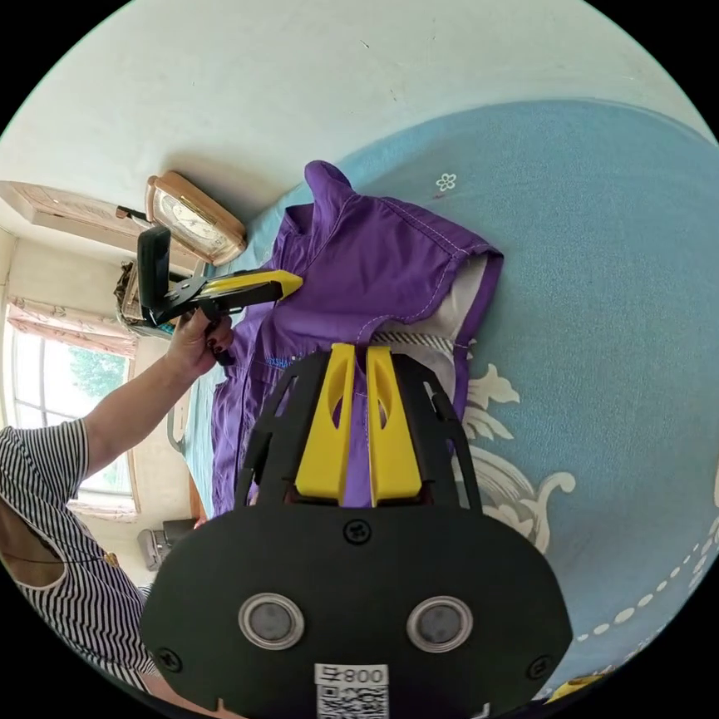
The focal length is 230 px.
Quick one: depth of the surface at column 471, row 401?
[a] 14.1 centimetres [b] 55.9 centimetres [c] 111.2 centimetres [d] 28.1 centimetres
[a] 14.1 centimetres
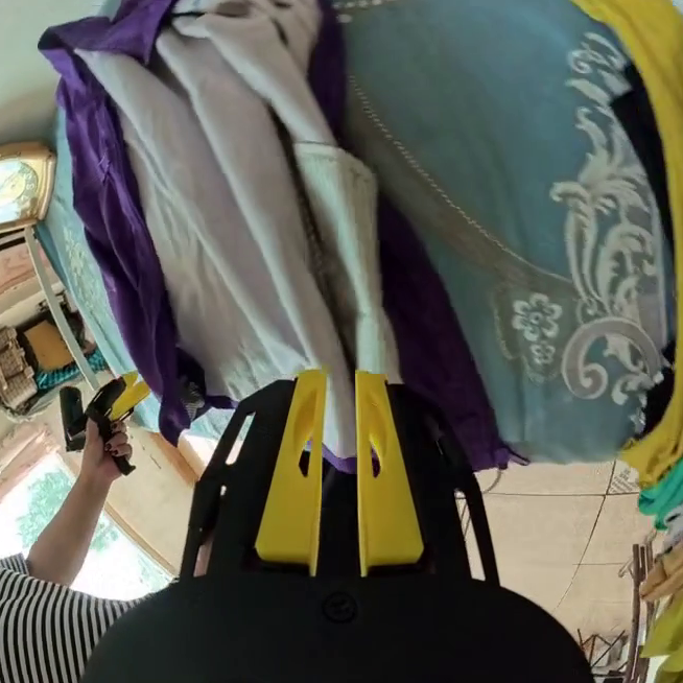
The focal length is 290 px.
Quick one: depth of the surface at column 452, row 348?
[a] 53.6 centimetres [b] 33.2 centimetres [c] 86.4 centimetres [d] 20.6 centimetres
[d] 20.6 centimetres
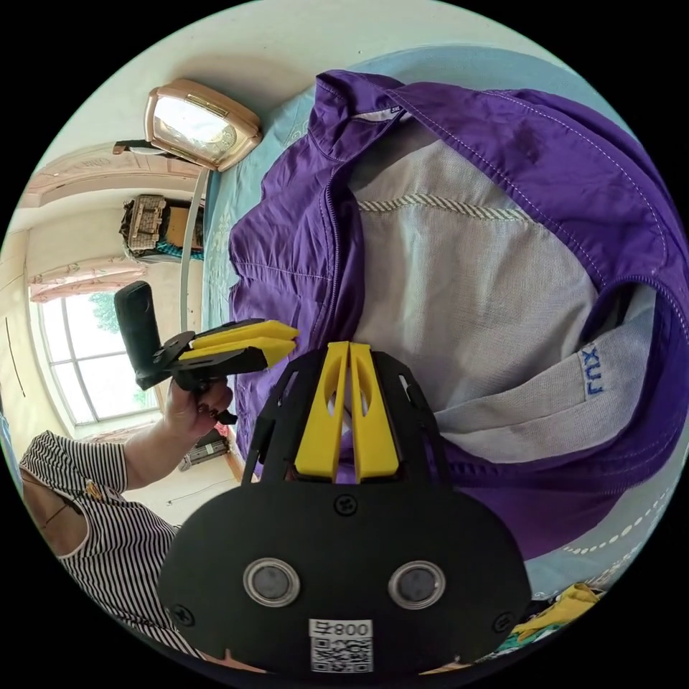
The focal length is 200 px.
Quick one: depth of the surface at column 285, row 260?
[a] 29.4 centimetres [b] 14.7 centimetres [c] 41.6 centimetres [d] 20.8 centimetres
[d] 20.8 centimetres
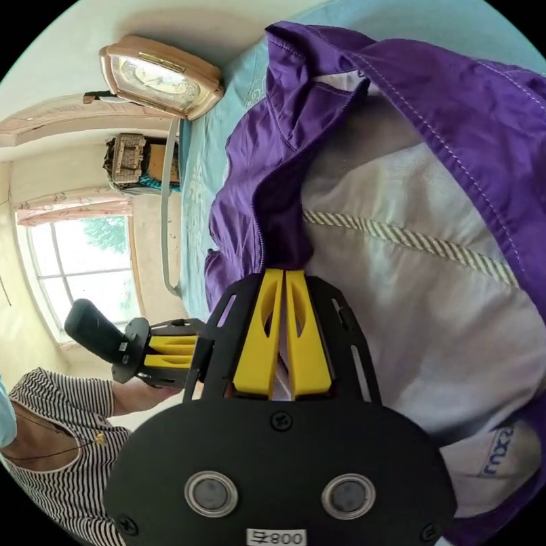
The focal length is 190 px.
Quick one: depth of the surface at column 289, row 239?
[a] 6.7 centimetres [b] 3.3 centimetres [c] 13.5 centimetres
[c] 13.5 centimetres
